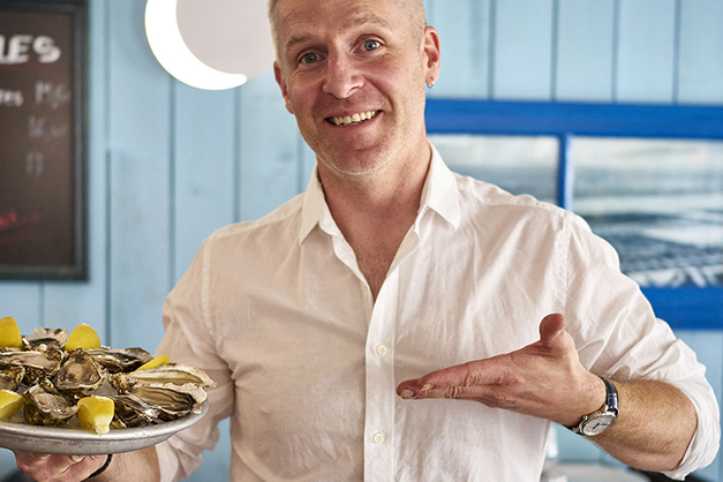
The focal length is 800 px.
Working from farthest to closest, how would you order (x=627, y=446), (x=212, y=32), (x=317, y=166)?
(x=212, y=32), (x=317, y=166), (x=627, y=446)

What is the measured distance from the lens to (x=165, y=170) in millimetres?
2461

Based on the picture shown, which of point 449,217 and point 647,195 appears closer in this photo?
point 449,217

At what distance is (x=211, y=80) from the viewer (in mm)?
2411

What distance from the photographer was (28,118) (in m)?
2.39

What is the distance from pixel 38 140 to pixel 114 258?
42 centimetres

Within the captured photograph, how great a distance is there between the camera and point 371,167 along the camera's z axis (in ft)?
3.70

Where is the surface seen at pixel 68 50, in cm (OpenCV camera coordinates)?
(-88, -57, 240)

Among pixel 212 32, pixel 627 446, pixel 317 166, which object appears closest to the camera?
pixel 627 446

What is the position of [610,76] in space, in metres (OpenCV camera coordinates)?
(0.79, -0.52, 2.56)

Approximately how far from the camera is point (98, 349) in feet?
3.14

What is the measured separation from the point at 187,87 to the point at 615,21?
135cm

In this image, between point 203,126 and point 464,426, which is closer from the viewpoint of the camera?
point 464,426

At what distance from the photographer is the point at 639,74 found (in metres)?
2.57

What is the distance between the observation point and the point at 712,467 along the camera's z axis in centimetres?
263

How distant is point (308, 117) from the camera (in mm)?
1140

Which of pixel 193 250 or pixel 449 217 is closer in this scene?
pixel 449 217

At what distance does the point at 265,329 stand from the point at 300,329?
0.06 m

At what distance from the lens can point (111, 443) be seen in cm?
76

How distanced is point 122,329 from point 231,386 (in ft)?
4.36

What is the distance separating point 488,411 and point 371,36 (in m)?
0.55

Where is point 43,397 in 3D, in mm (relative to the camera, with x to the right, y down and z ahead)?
(-316, 155, 787)

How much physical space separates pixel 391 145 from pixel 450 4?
59.8 inches
